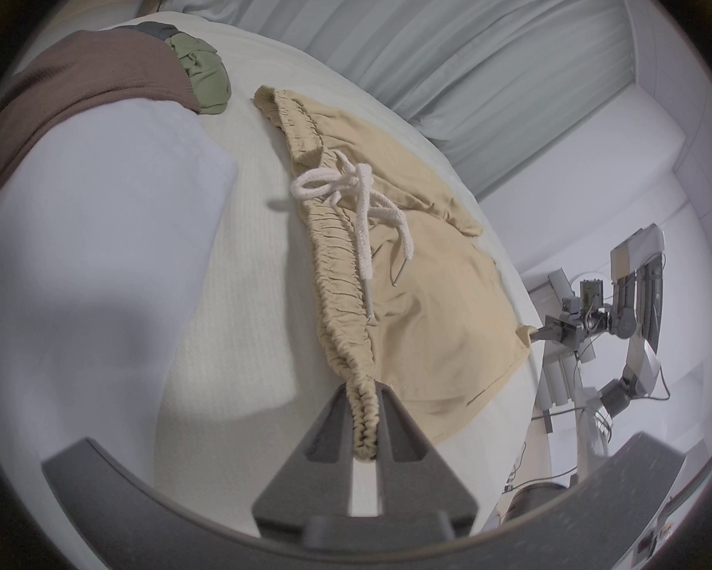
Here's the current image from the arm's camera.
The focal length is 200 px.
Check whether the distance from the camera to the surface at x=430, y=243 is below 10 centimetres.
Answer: nope
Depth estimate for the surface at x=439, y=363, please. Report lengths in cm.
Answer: 13.2 centimetres
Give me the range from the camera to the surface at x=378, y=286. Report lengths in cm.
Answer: 12.3 centimetres
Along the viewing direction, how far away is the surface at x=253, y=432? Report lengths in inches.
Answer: 2.5 inches
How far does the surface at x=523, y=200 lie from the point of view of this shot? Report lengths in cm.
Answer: 146.1 centimetres
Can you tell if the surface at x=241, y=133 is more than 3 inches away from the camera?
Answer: yep
